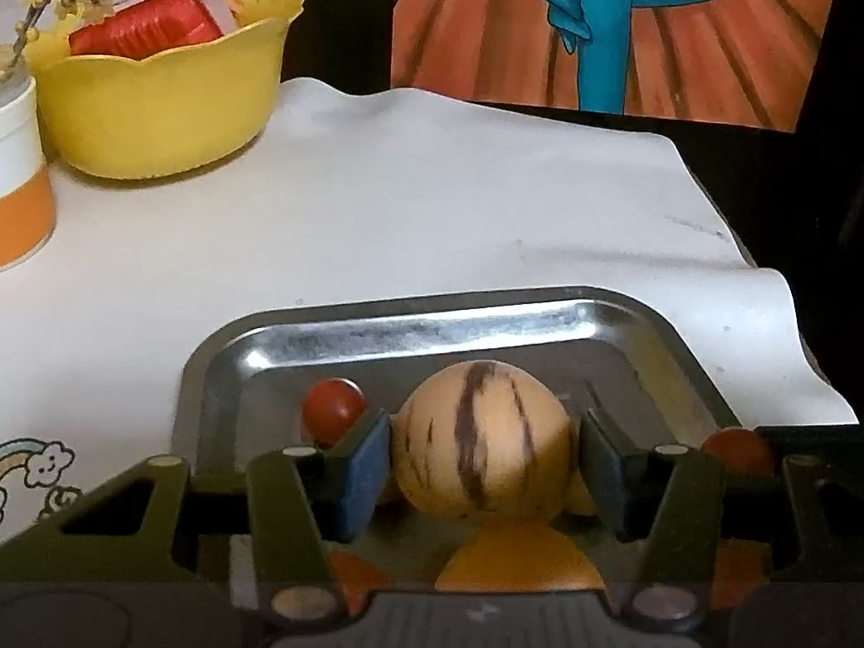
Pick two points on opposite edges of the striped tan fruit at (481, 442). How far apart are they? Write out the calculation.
True size: about 3.9 cm
Edge pixels: (481, 518), (483, 361)
Apparent size = sqrt((483 - 481)^2 + (518 - 361)^2) = 157 px
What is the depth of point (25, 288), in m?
0.261
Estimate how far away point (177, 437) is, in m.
0.194
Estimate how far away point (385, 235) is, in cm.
33.5
